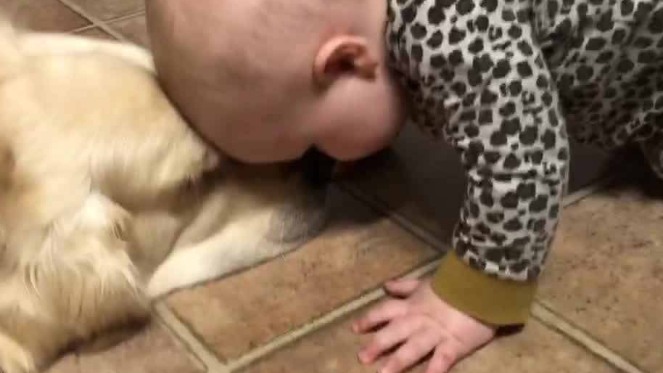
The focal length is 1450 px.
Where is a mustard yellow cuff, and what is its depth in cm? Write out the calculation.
Position in the image: (482, 293)
Edges: (434, 274), (530, 310)
Apparent size = sqrt((530 - 434)^2 + (310 - 274)^2) = 103 px
True size: about 6.8 cm
Distance = focal length * true size / apparent size = 1450 * 6.8 / 103 = 95.7 cm
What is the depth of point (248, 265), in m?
1.042
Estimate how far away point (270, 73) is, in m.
0.915
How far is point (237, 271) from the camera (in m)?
1.040
